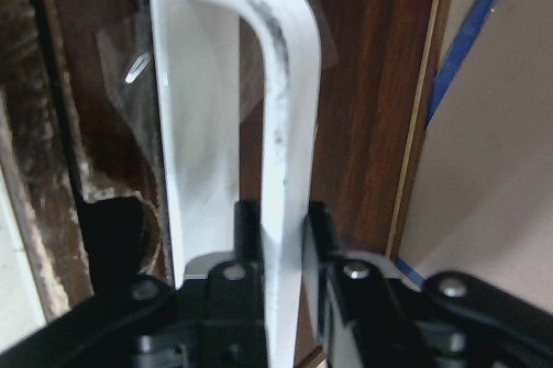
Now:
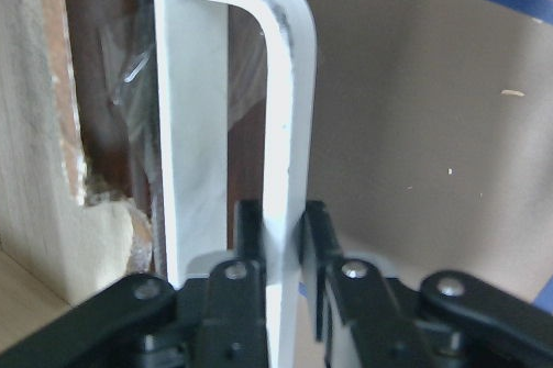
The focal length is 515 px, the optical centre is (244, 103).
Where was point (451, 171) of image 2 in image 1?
out of view
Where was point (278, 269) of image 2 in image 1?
moved
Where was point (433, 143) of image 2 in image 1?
out of view
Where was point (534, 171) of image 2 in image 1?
out of view
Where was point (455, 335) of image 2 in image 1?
on the gripper
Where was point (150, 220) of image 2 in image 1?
moved
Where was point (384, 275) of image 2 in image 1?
on the gripper
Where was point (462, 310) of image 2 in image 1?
on the gripper
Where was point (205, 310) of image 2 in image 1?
on the gripper
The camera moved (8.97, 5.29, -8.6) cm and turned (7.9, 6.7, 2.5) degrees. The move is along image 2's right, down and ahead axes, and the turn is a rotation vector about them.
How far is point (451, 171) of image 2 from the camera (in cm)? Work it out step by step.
In image 1: out of view, so can't triangulate
Estimated depth ≈ 27.0 cm
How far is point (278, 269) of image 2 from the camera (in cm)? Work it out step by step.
In image 1: it moved, so can't triangulate
Estimated depth ≈ 13.8 cm
